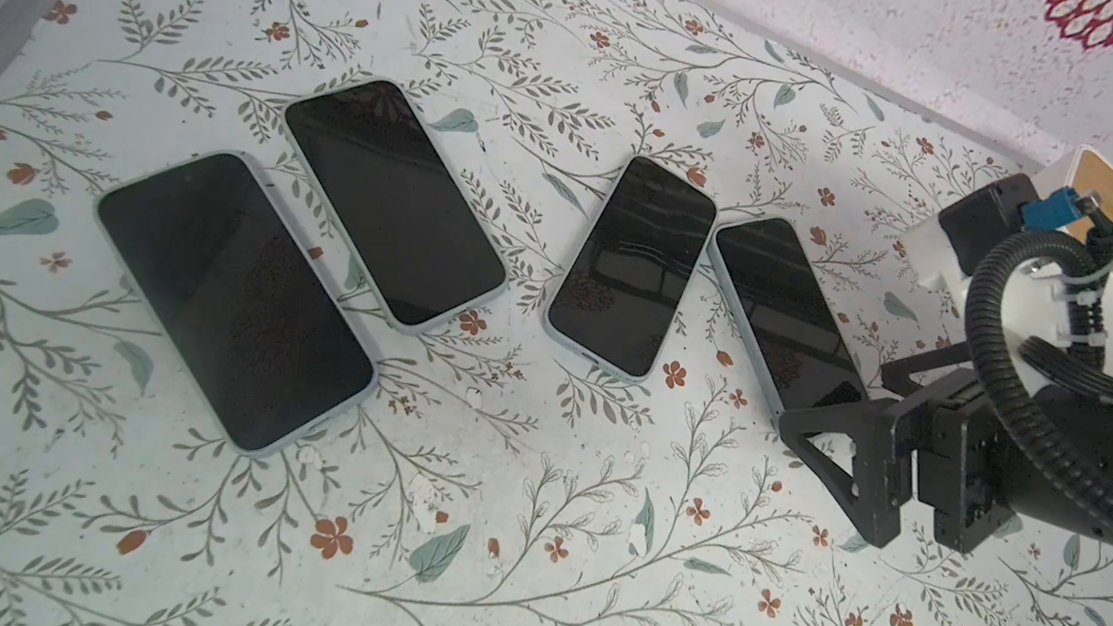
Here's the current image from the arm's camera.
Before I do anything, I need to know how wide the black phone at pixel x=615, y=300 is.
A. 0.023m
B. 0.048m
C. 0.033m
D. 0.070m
D
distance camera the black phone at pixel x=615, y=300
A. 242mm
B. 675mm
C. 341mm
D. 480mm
C
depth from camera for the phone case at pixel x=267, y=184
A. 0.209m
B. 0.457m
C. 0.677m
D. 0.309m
D
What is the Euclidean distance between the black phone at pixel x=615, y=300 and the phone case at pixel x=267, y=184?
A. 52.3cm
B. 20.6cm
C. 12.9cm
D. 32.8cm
B
